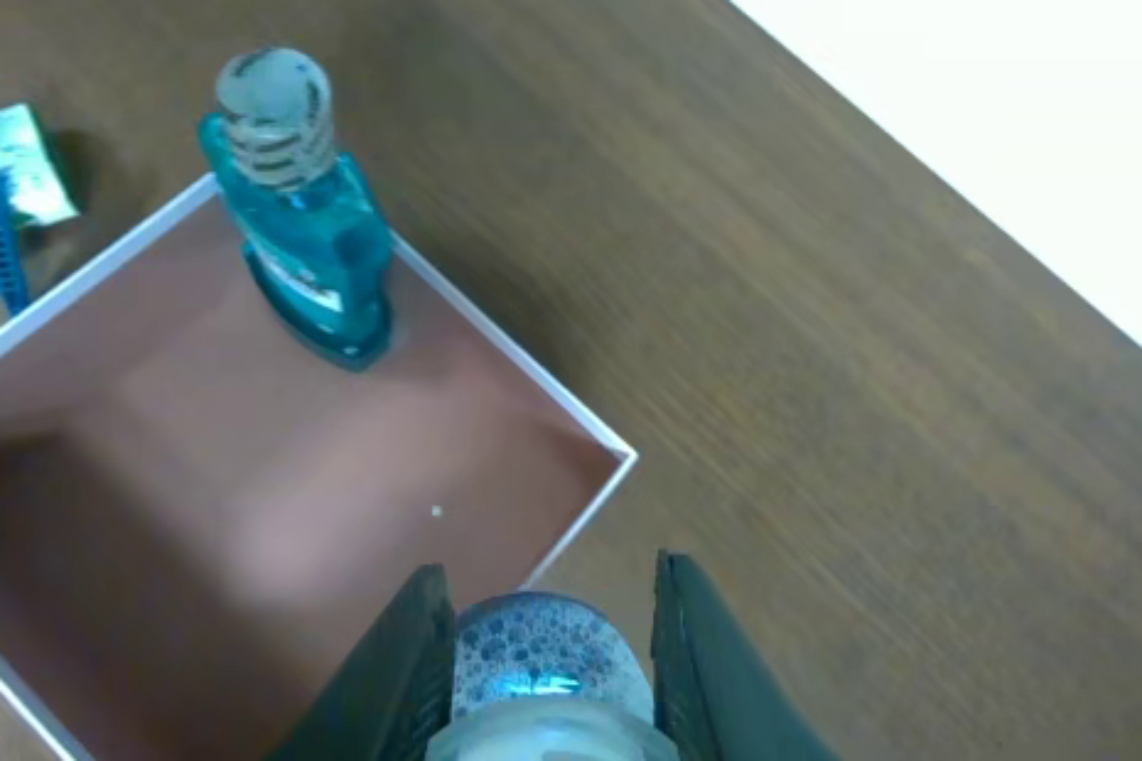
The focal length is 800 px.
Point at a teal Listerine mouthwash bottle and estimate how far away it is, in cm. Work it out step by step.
Location: (298, 195)
Edges: (246, 234), (367, 185)
Span in pixels = sqrt((367 - 246)**2 + (234 - 185)**2) = 131 px
Real span ~ 4.5 cm
Distance = focal length * real span / span in pixels = 800 * 4.5 / 131 = 27.5 cm
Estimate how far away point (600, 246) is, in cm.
42.7
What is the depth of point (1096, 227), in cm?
43.7
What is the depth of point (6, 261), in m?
0.353
